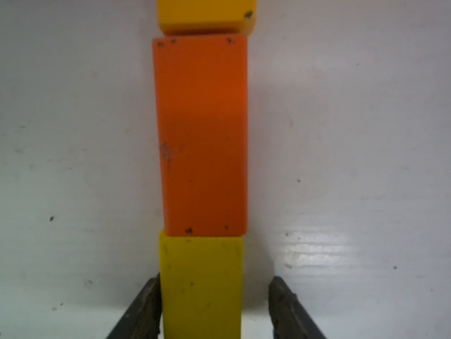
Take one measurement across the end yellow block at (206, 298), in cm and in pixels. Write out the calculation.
Physical size ≈ 3.0 cm
Edges: (162, 298), (242, 298)
Apparent size = 242 − 162 = 80 px
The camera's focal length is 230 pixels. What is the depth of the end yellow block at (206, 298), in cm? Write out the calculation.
Distance = focal length × physical size / apparent size = 230 × 3.0 / 80 = 8.6 cm
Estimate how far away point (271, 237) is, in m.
0.09
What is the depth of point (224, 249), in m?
0.08
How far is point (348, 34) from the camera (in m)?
0.08
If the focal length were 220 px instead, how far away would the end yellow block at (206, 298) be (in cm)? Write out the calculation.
Distance = focal length × physical size / apparent size = 220 × 3.0 / 80 = 8.2 cm
